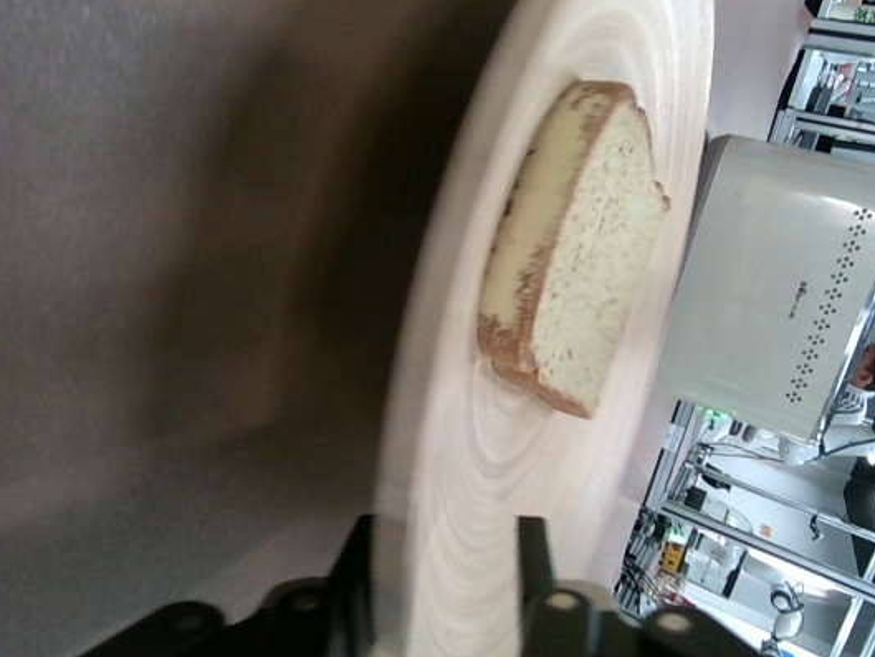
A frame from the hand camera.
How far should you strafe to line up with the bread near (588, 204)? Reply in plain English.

The sideways correction needed to align the end effector with the bread near (588, 204) is 37 mm right.

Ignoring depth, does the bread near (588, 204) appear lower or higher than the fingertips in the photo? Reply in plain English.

In the photo, the bread near (588, 204) appears higher than the fingertips.

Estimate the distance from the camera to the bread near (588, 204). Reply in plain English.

The distance from the camera to the bread near (588, 204) is 177 mm.

